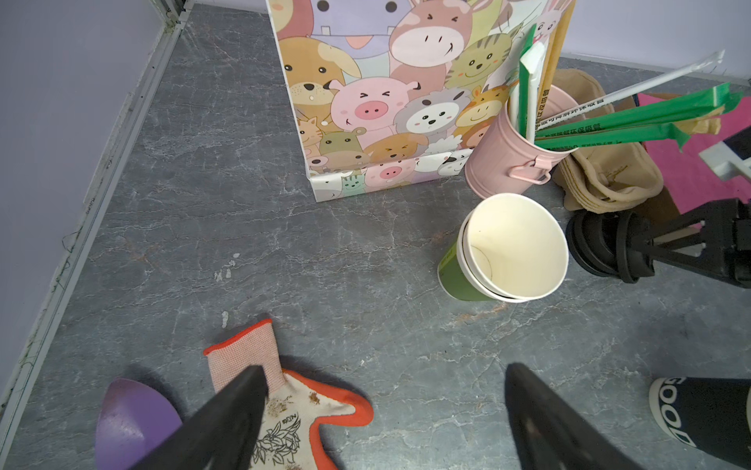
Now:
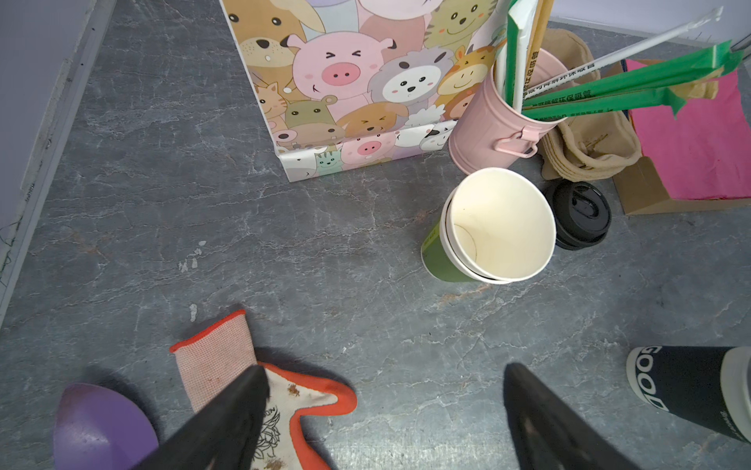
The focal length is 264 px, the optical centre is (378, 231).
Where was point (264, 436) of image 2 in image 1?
[285, 442]
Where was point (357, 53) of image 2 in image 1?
[386, 93]
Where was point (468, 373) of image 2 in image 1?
[483, 393]
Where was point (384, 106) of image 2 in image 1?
[407, 136]
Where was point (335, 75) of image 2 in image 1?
[366, 110]
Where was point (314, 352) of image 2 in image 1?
[333, 363]
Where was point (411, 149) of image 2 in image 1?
[429, 174]
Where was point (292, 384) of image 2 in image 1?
[313, 392]
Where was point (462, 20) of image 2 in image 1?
[479, 66]
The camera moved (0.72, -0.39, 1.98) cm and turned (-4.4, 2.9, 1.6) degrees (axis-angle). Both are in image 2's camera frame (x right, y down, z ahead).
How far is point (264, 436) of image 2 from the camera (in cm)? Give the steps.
Match in image 1: (285, 442)
Lens distortion: small, but non-square pixels can throw off triangulation
Depth ≈ 23.4 cm
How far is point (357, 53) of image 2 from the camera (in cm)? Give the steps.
Match in image 1: (386, 93)
Lens distortion: small, but non-square pixels can throw off triangulation
Depth ≈ 17.2 cm
